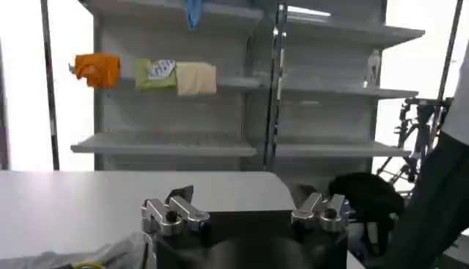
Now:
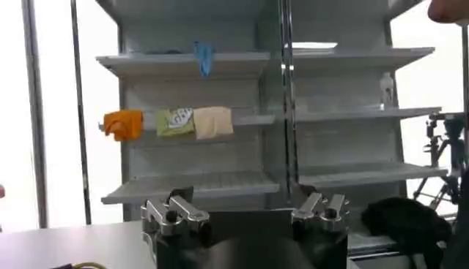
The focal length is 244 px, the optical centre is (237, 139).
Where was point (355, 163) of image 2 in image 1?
[330, 136]
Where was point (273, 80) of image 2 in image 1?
[263, 42]
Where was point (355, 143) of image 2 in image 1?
[333, 117]
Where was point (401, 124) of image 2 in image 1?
[378, 104]
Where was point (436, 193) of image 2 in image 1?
[396, 171]
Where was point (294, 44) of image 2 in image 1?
[289, 8]
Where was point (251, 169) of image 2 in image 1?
[230, 132]
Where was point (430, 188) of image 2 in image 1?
[392, 167]
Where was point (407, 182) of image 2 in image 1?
[374, 159]
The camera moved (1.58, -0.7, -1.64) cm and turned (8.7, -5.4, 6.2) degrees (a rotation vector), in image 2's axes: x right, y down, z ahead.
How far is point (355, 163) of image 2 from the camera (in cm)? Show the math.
Match in image 1: (330, 136)
Lens distortion: small
With the camera's turn undone = (330, 136) rotated by (-8.7, 5.4, -6.2) degrees = (359, 162)
Disparity in x = 359 - 355 = 4 px, too small to triangulate
Depth ≈ 167.5 cm
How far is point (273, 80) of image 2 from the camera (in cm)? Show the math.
Match in image 1: (263, 42)
Lens distortion: small
With the camera's turn undone = (263, 42) rotated by (-8.7, 5.4, -6.2) degrees = (276, 78)
Disparity in x = 276 - 273 = 3 px, too small to triangulate
Depth ≈ 129.5 cm
